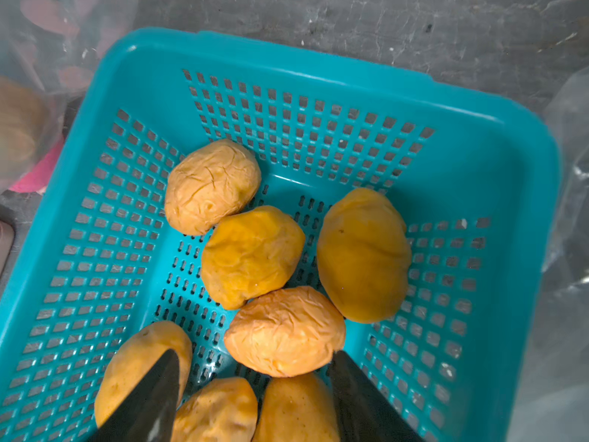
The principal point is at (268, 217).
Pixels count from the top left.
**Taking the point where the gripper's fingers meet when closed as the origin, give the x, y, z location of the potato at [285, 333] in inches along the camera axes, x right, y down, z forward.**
[0.7, 0.8, 2.7]

